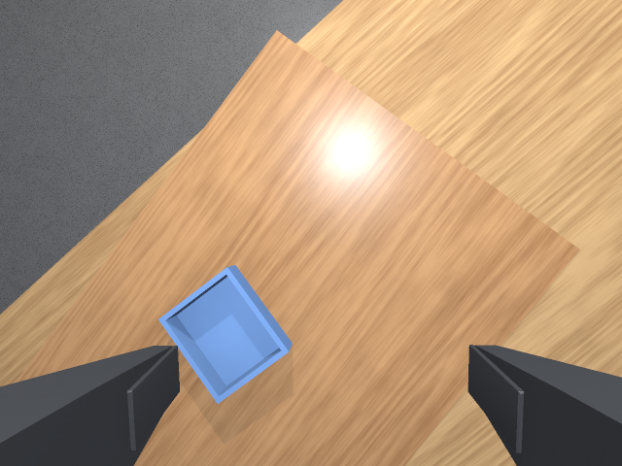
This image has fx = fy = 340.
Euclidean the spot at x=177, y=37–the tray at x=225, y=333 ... 102 centimeters
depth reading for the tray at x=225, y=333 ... 36 centimeters
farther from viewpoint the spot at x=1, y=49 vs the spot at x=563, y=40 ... The spot at x=1, y=49
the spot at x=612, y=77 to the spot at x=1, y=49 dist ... 154 centimeters
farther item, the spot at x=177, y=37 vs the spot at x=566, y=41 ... The spot at x=177, y=37
